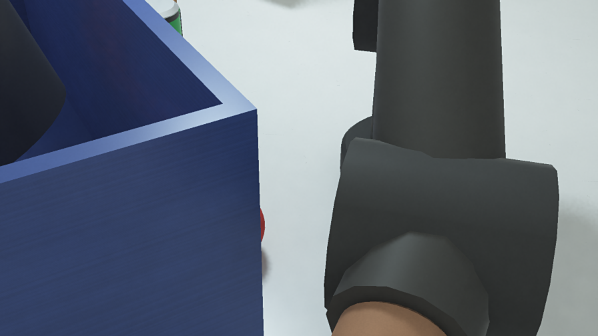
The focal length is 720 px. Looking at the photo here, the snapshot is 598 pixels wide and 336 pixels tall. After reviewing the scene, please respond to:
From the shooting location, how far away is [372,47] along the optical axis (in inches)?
23.48

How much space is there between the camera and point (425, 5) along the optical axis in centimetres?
42.0

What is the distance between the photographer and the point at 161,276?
0.410 metres

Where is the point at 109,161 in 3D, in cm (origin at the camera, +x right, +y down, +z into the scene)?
(-9.2, -0.3, 35.2)

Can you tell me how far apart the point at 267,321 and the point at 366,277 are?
229mm

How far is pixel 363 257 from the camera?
35.7 centimetres

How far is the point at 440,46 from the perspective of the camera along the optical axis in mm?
406

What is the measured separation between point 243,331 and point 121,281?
109 millimetres

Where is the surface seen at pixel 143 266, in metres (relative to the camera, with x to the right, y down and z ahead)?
(-0.086, 0.054, 0.399)

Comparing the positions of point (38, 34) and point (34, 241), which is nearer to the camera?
point (34, 241)

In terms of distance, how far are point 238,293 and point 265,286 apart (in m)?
0.132

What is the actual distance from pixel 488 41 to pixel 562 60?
54.3cm

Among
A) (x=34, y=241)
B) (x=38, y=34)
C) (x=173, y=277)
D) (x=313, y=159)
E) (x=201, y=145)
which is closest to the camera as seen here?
(x=34, y=241)

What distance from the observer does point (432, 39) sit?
0.408 meters

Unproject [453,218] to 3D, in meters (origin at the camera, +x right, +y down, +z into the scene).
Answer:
(0.075, 0.025, 0.352)

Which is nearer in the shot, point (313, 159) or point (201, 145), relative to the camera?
point (201, 145)

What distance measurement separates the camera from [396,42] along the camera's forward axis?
16.65 inches

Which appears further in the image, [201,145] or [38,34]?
[38,34]

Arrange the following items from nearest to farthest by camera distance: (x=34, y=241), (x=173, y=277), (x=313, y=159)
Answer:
1. (x=34, y=241)
2. (x=173, y=277)
3. (x=313, y=159)

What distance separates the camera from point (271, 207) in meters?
0.664

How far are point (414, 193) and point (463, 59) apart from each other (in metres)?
0.091

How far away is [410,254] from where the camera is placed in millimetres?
343

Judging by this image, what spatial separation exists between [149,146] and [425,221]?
0.464 ft
